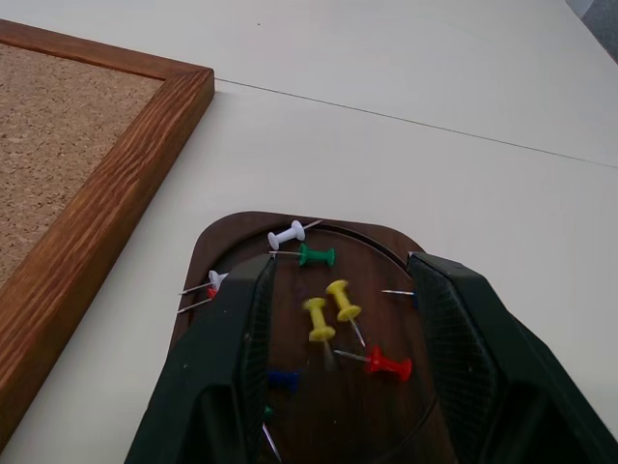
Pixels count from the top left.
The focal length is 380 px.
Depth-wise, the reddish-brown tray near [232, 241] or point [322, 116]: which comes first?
Going with the reddish-brown tray near [232, 241].

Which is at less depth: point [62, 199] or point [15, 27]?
Point [62, 199] is closest.

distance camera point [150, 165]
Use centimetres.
Depth: 15.5 centimeters.

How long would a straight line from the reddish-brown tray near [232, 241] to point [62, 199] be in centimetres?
Close to 6.4 centimeters.

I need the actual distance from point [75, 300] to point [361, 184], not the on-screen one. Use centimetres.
Best guess: 13.6 centimeters.

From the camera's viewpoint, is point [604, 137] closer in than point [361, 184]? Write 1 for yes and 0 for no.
0

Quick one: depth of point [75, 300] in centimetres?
Depth: 12.1 centimeters.

